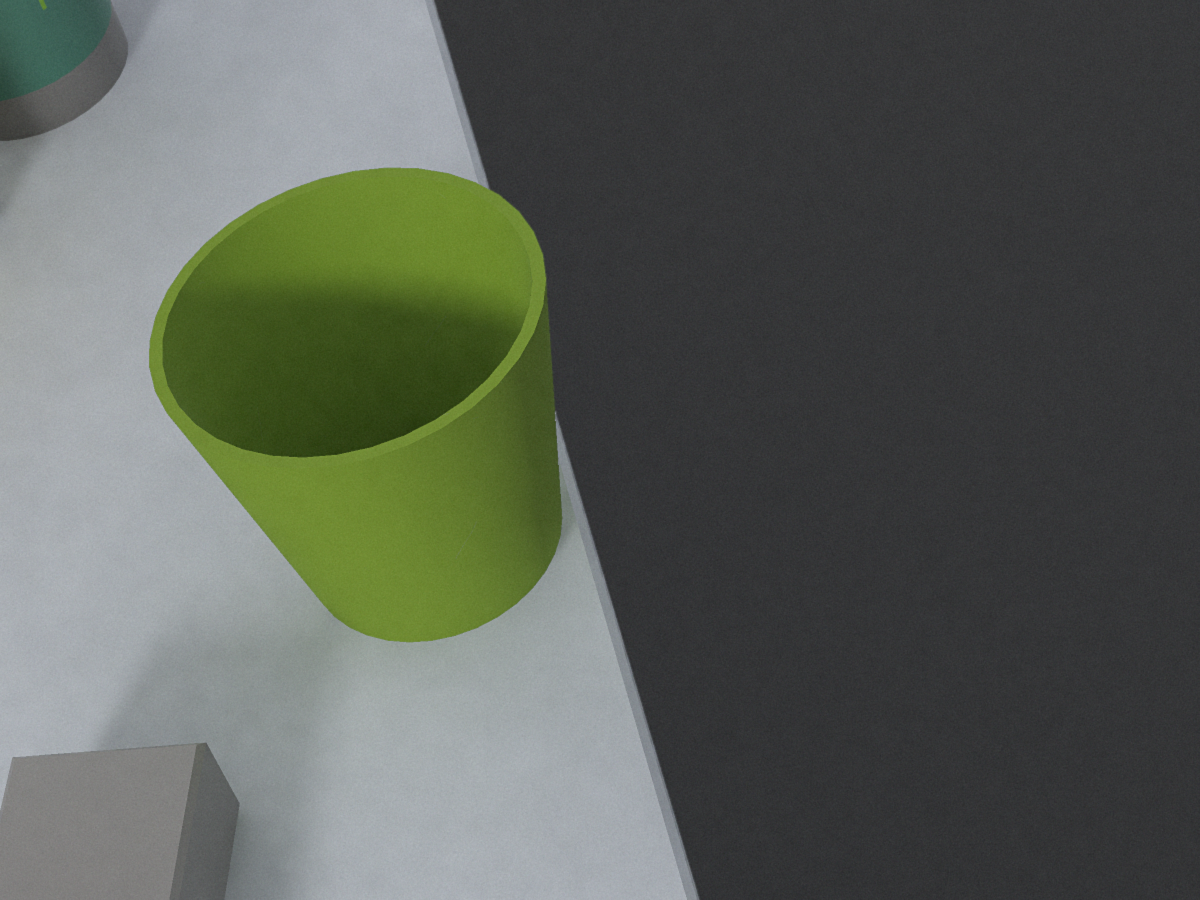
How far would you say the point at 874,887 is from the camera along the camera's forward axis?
4.400 ft

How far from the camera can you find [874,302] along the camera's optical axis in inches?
63.03

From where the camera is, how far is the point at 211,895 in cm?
57.6

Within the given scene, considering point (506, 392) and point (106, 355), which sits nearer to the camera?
point (506, 392)

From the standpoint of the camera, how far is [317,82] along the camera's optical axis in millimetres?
762

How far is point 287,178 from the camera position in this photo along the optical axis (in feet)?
2.42

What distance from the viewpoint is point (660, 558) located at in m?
1.51

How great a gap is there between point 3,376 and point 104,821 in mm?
176

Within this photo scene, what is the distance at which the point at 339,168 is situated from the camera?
0.74 metres

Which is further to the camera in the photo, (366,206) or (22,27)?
(22,27)

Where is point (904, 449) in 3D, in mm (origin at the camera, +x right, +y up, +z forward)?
(173, 0, 1522)

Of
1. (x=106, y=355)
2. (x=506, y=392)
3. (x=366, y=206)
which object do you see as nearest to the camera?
(x=506, y=392)

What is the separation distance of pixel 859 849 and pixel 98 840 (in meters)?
0.83

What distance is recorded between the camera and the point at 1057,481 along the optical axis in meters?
1.49

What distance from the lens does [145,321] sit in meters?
0.71

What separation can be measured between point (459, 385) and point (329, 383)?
0.03 metres

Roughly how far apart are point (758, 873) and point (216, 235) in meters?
0.81

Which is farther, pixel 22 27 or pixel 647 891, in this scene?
pixel 22 27

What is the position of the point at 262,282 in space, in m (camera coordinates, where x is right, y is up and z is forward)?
(-0.078, 0.039, 0.618)

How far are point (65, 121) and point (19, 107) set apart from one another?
0.047ft

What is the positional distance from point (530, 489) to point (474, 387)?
0.05 metres

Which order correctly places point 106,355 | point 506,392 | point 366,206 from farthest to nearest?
point 106,355 > point 366,206 > point 506,392

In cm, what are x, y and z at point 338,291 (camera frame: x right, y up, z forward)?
(-6.1, 3.7, 62.8)
